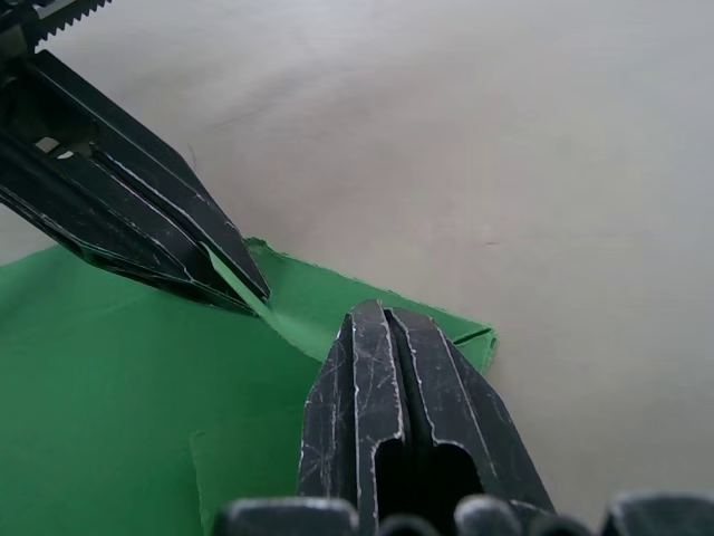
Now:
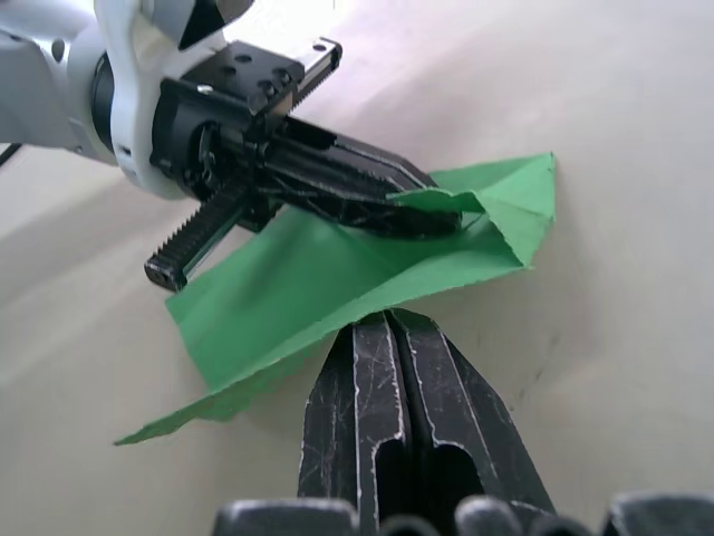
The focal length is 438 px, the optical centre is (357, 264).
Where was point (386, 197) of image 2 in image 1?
moved
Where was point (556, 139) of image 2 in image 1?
[503, 232]
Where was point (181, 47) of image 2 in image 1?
out of view
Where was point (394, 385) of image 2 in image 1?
on the gripper
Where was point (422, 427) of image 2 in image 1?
on the gripper
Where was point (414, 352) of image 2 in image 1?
on the gripper
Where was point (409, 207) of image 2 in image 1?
moved
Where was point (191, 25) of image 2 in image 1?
out of view
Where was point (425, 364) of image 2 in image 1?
on the gripper
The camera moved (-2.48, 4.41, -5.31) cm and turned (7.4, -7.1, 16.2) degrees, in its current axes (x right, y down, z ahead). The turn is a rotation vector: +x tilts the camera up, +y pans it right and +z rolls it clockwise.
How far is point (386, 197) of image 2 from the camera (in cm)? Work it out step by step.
Match in image 1: it moved, so can't triangulate
Depth by eye ≈ 14.3 cm
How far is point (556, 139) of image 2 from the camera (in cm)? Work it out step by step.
Match in image 1: (503, 232)
Lens distortion: small
With the camera's turn undone = (503, 232) rotated by (-7.4, 7.1, -16.2) degrees = (557, 239)
Parallax in y = 239 − 139 = 100 px
Pixels from centre = 239 − 264 = -25 px
Depth = (focal length × move down − pixels from centre × move ahead) ÷ parallax = (438 × 4.41 − (-25) × (-5.31)) ÷ 100 = (1931.58 − 132.75) ÷ 100 = 1798.83 ÷ 100 = 18.0 cm
